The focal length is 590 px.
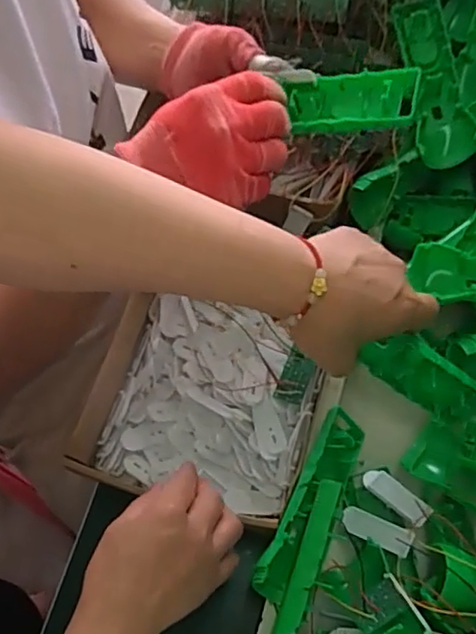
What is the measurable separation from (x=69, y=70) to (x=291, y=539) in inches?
15.42

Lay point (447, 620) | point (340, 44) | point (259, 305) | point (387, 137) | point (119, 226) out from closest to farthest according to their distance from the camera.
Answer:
point (119, 226), point (259, 305), point (447, 620), point (387, 137), point (340, 44)

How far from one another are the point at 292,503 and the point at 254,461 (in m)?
0.054

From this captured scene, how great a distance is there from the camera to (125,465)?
18.46 inches

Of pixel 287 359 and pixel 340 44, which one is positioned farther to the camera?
pixel 340 44

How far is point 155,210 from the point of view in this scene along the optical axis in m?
0.299

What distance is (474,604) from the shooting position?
0.365 metres

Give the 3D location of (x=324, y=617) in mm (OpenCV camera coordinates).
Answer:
(66, 228, 407)

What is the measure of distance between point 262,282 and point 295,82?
0.739ft

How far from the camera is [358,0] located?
0.595 metres

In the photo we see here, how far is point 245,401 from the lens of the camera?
1.577 ft

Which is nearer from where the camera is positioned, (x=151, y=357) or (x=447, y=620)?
(x=447, y=620)

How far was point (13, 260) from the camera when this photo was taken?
0.967 ft

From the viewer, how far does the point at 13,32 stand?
44.0 centimetres

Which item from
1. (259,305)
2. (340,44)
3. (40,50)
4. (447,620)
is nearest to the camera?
(259,305)

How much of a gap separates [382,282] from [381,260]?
0.015m

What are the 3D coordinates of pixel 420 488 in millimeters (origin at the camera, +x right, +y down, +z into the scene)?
(143, 137, 445)

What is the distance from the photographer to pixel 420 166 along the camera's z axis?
568mm

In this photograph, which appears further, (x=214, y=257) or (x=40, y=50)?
(x=40, y=50)

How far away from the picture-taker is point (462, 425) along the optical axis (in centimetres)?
45.3

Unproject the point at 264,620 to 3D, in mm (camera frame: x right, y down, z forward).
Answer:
(20, 225, 396)

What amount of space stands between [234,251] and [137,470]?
23.9 centimetres

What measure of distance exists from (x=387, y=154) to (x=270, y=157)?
17.3 cm
